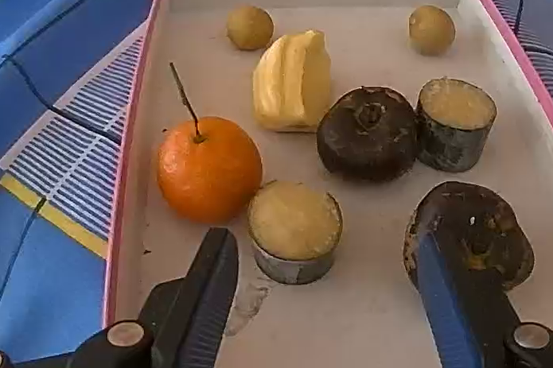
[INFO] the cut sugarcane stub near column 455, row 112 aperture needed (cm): 3.3
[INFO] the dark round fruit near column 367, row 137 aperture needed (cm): 4.1
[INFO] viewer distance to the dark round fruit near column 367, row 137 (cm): 19.7
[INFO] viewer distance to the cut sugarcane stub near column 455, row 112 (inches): 8.1
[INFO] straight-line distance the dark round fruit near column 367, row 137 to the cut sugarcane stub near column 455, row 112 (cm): 4.1
